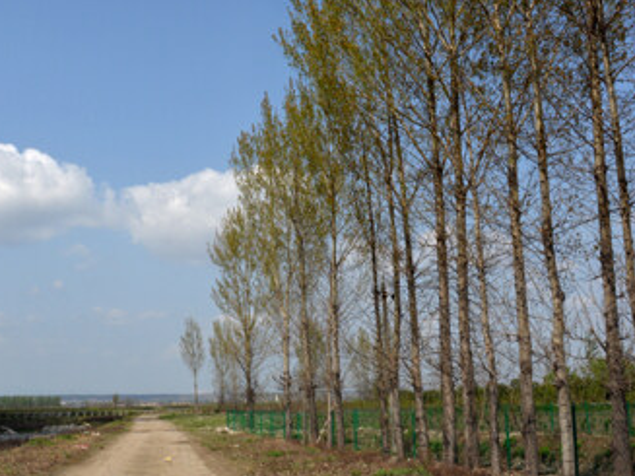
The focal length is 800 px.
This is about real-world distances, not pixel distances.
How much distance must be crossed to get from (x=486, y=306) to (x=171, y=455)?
49.1ft

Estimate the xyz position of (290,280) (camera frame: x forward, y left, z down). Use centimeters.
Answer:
(3232, 113, 172)

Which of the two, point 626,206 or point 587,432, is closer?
point 626,206

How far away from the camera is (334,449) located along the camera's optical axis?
2682cm

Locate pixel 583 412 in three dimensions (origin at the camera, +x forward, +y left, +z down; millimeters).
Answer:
(21634, -6948, 4578)

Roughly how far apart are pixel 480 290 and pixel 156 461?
512 inches

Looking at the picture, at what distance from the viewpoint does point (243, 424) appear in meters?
48.2

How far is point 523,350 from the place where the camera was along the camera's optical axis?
15.3 m

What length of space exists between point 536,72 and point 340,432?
15764 mm

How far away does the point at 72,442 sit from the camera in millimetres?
34939

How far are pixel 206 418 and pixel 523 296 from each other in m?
59.6

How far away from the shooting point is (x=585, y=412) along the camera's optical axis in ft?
70.8

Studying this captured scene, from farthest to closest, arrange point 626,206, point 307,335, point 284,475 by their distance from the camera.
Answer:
point 307,335 > point 284,475 > point 626,206

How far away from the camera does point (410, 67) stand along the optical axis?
18.2 meters

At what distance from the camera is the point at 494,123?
16.7 metres

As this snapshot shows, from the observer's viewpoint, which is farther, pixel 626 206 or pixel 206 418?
pixel 206 418

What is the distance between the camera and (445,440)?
1916 centimetres

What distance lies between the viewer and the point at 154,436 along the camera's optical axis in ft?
140

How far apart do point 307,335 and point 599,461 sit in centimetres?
1218

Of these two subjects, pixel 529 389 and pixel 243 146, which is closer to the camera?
pixel 529 389

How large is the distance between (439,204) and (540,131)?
3.70 metres

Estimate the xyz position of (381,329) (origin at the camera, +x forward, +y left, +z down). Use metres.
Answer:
(23.36, -1.83, 2.64)

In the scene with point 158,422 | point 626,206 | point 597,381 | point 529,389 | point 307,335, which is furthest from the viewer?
point 158,422
